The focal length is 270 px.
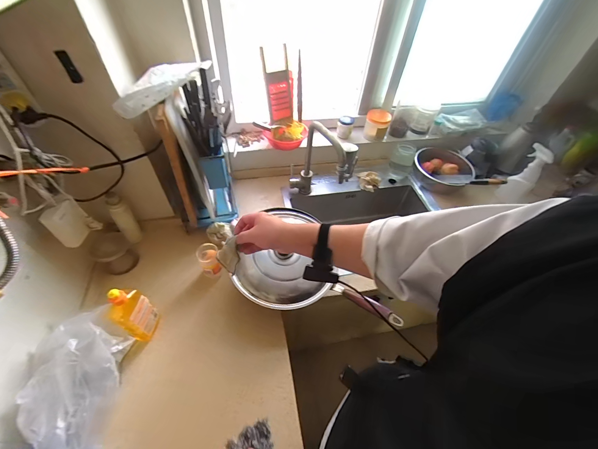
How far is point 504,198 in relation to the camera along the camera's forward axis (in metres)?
1.11

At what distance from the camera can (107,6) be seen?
2.150ft

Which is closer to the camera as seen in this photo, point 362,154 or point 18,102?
point 18,102

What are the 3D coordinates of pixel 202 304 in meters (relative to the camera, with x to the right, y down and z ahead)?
(-0.282, 0.234, 0.780)

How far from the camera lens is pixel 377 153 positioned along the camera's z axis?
1.24 m

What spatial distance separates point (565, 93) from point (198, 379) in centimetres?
164.3

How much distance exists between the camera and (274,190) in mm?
1164

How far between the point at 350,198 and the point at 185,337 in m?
0.83

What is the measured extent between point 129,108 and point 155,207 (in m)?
0.36

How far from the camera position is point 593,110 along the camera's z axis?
1083 millimetres

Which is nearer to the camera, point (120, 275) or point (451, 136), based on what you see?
point (120, 275)

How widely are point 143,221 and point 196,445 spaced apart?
0.67 meters

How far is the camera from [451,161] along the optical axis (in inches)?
47.79

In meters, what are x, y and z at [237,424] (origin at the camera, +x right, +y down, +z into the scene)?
(-0.145, 0.467, 0.624)

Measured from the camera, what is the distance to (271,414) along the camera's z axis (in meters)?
0.63

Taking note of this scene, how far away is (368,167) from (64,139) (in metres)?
1.10

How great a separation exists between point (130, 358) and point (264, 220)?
0.52m

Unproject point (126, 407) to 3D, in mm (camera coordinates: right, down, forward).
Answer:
(-398, 421, 616)

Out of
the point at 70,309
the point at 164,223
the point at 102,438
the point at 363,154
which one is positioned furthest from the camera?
the point at 363,154

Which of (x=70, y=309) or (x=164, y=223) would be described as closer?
(x=70, y=309)

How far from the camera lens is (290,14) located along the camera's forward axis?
3.332 ft

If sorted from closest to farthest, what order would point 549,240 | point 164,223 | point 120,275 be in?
point 549,240 < point 120,275 < point 164,223

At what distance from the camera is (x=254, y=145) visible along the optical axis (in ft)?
3.69
